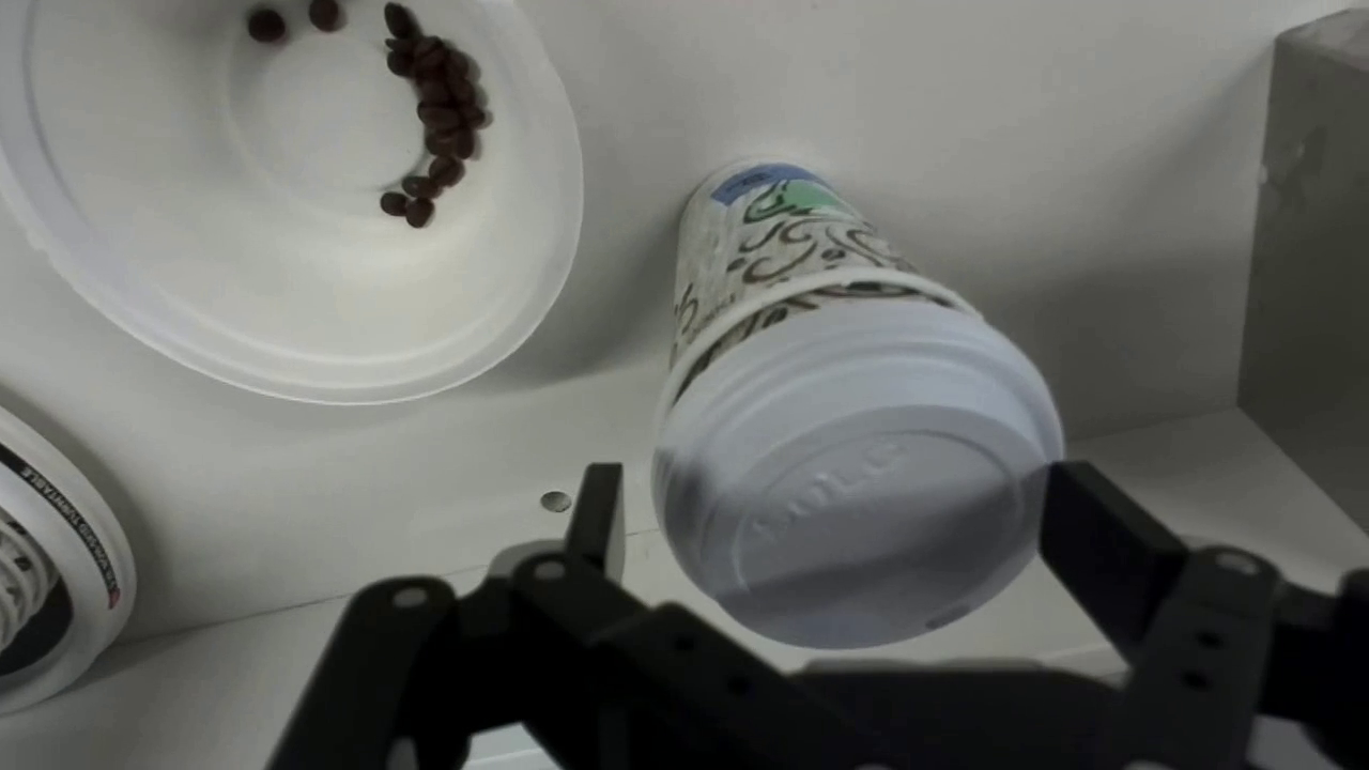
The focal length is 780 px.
**Question:** Which direction, right or left, gets the small round white plastic lid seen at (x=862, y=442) over to the white bowl seen at (x=206, y=148)?
**Answer:** left

**Question:** With fingers that open to 4cm, is the small round white plastic lid narrow enough for the gripper to close around it? Return a boolean.
**Answer:** false

**Question:** i need to know: does the small round white plastic lid go farther from the camera or closer to the camera when it's moved to the white bowl seen at (x=206, y=148)?
**Answer:** farther

**Question:** The small round white plastic lid stays where it is. Does the white bowl seen at (x=206, y=148) need to move up or down in the image to get there?
**Answer:** down

